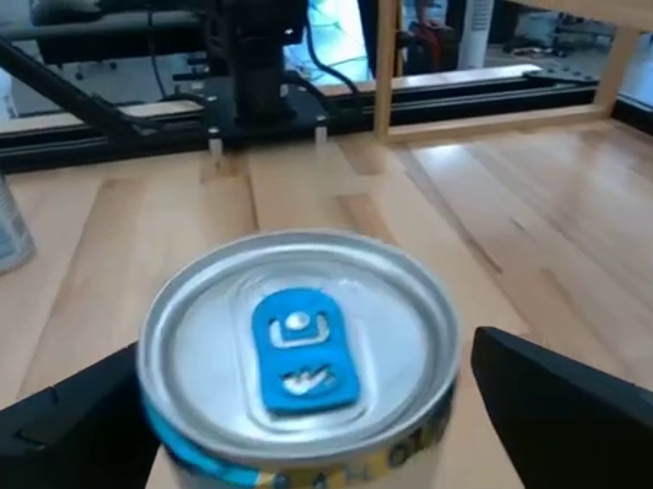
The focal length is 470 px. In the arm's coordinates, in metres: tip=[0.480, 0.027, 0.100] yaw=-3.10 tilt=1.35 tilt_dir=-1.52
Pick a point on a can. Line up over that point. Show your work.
Can: at (298, 360)
Where the gripper would land: (330, 343)
Offset right in the picture ≈ -0.008 m
Offset up in the picture ≈ -0.026 m
Picture right, in the arm's axes = (cos(yaw), sin(yaw)) = (cos(-3.10), sin(-3.10)) = (-0.999, -0.042)
Picture up, in the arm's axes = (-sin(yaw), cos(yaw)) = (0.042, -0.999)
Move = offset right × picture right + offset up × picture up = -0.008 × (-0.999, -0.042) + (-0.026) × (0.042, -0.999) = (0.007, 0.026) m
New position = tip + move = (0.480, 0.027) + (0.007, 0.026) = (0.487, 0.053) m
Length of the move = √(0.007² + 0.026²) = 0.027 m
Lined up to begin with (within 0.02 m)? 0.027 ≥ 0.02, so no
